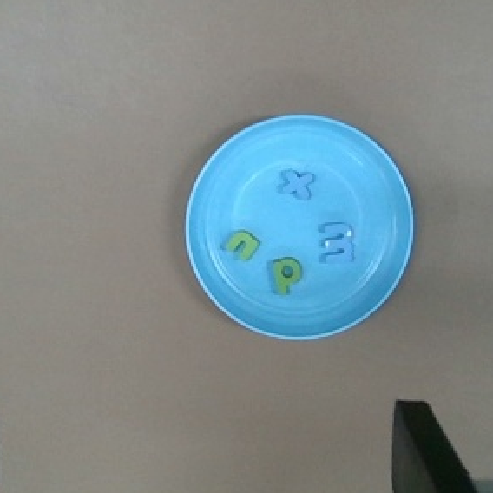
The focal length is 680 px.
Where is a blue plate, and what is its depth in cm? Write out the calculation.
Position in the image: (302, 221)
Edge pixels: (221, 148), (380, 307)
Size in pixels = sqrt((380 - 221)**2 + (307 - 148)**2) = 225 px
Real size ~ 20.1 cm
Distance from the camera = focal length * real size / size in pixels = 680 * 20.1 / 225 = 60.7 cm
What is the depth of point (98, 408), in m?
0.635
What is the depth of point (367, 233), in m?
0.615
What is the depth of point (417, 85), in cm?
60.9
